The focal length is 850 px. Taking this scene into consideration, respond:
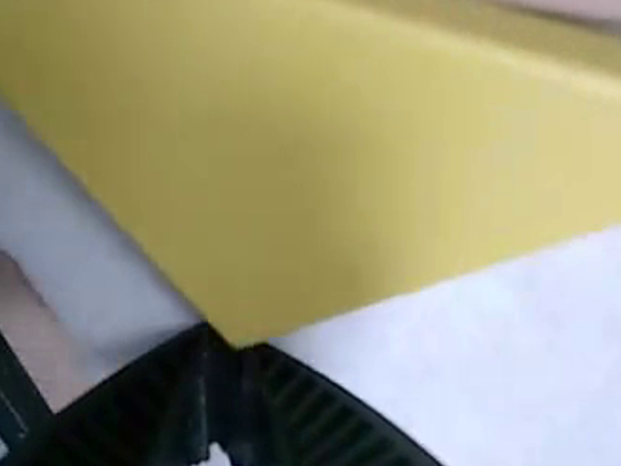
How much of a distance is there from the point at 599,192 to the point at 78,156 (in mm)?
60

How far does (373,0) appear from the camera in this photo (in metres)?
0.09

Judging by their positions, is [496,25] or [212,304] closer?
[496,25]

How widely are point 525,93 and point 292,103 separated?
24mm

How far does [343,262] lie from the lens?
107mm

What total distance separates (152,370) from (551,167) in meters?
0.06

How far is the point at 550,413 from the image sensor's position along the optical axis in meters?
0.13

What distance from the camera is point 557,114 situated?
0.289ft

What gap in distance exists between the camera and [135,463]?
0.327 ft

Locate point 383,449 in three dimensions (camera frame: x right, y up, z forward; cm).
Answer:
(0.9, -2.6, 10.3)

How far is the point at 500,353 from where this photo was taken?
0.411ft

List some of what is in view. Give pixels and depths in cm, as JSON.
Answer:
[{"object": "yellow triangle", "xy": [307, 129], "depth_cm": 9.4}]

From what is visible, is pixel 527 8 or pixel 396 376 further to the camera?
pixel 396 376

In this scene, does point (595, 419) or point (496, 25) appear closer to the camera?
point (496, 25)

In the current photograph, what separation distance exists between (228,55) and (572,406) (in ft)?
0.25

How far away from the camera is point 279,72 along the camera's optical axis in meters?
0.09

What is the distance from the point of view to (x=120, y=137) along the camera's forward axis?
0.10 m

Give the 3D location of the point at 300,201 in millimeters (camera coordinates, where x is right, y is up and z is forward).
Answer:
(-1, 4, 101)
